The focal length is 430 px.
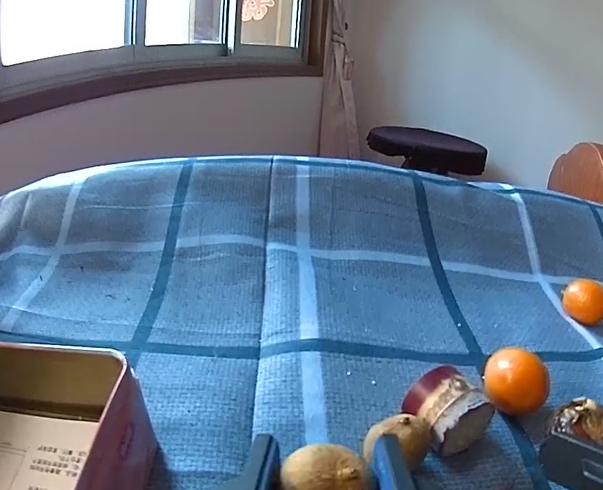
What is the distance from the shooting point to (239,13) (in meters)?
1.61

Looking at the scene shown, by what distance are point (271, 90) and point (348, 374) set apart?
6.133 ft

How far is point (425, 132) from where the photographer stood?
2162 millimetres

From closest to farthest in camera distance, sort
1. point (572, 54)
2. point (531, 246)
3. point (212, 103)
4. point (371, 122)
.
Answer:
point (531, 246), point (212, 103), point (572, 54), point (371, 122)

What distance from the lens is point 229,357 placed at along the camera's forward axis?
22.3 cm

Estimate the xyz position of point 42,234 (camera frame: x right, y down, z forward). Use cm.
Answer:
(-22.8, -2.1, 32.5)

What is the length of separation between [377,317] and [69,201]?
0.28 metres

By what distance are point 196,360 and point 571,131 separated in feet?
7.96

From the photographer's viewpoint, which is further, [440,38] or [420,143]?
[440,38]

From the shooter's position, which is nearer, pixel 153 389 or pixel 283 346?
pixel 153 389

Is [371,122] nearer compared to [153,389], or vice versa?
[153,389]

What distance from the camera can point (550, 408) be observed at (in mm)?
190

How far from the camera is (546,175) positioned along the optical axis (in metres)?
2.11

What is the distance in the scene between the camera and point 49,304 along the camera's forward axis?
0.855 ft

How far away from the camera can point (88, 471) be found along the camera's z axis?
0.340 feet

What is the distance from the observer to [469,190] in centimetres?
37.4

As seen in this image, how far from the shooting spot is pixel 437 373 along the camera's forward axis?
0.562ft

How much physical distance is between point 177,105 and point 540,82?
6.048 ft

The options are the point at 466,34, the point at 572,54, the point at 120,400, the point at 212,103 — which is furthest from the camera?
the point at 466,34

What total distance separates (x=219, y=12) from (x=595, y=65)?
189.4cm

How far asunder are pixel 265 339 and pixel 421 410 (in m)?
0.10

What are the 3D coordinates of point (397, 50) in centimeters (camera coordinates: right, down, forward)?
(53.4, -117.4, 226.9)

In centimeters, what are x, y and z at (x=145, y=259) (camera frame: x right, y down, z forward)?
(-11.7, 0.7, 30.3)
